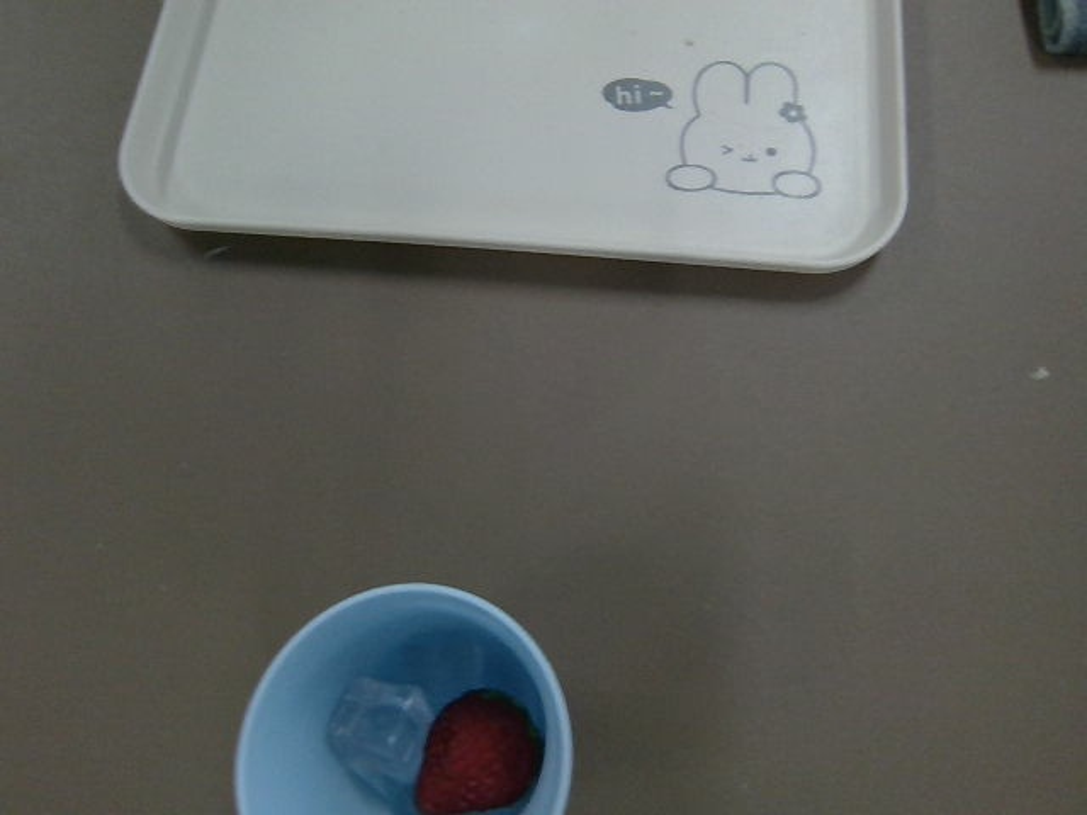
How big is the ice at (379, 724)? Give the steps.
True size ≈ 2.7 cm
Endpoints: (364, 780), (391, 684)
Apparent size = √((391 − 364)² + (780 − 684)²) = 100 px
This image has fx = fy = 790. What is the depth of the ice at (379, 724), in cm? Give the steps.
Depth = focal length × true size ÷ apparent size = 790 × 2.7 ÷ 100 = 21.3 cm
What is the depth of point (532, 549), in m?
0.274
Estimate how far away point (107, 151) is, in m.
0.327
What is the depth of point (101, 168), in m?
0.325
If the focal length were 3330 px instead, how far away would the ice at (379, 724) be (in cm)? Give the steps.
Depth = focal length × true size ÷ apparent size = 3330 × 2.7 ÷ 100 = 89.9 cm
